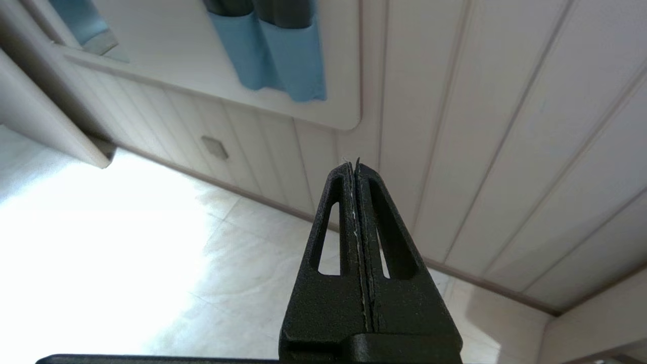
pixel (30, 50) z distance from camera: 126.8 cm
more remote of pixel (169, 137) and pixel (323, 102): pixel (169, 137)
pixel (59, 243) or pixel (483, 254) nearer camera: pixel (483, 254)
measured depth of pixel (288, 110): 81.4 cm
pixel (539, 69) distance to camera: 50.4 cm
